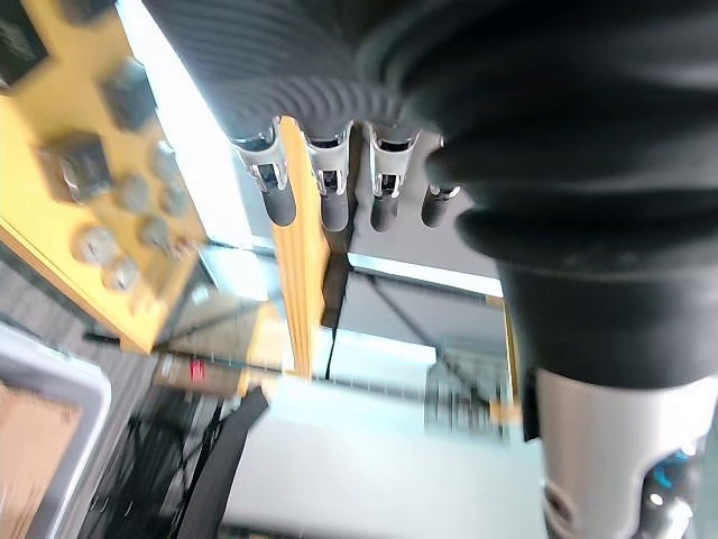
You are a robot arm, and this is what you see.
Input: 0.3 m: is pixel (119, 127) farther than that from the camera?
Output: yes
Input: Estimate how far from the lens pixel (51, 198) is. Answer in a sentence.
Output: The camera is 0.580 m from pixel (51, 198).
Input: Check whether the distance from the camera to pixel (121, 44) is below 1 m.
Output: yes
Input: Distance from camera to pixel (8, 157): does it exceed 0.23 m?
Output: yes
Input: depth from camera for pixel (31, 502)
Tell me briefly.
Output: Around 0.322 m.
